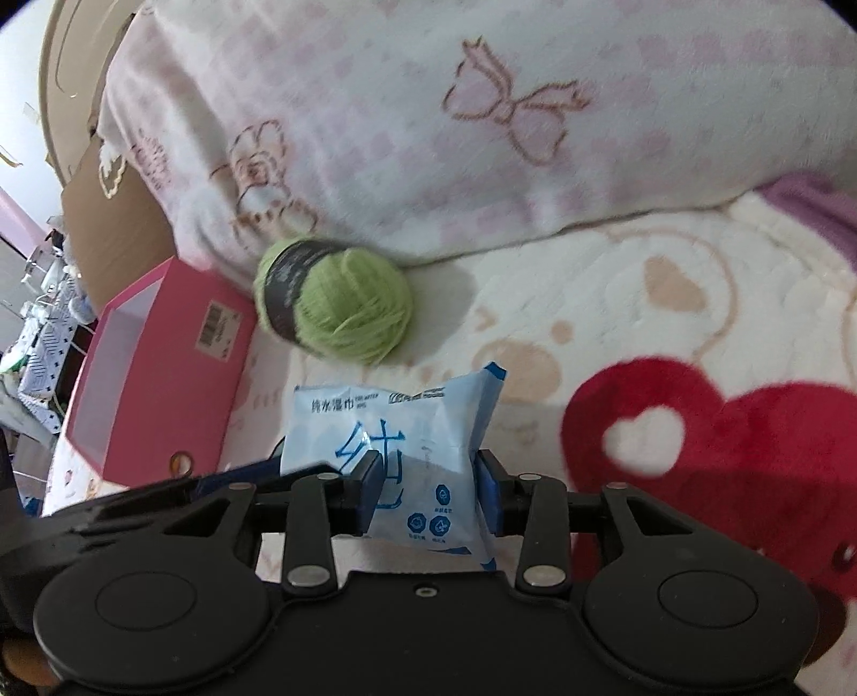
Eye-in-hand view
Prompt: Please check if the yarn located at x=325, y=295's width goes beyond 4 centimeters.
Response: Yes

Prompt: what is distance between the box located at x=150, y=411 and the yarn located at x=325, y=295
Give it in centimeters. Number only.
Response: 19.8

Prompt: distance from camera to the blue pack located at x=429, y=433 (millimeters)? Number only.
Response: 138

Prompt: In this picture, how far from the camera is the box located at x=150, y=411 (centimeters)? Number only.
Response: 27.4

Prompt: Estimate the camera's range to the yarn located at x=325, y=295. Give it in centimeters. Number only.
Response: 21.4

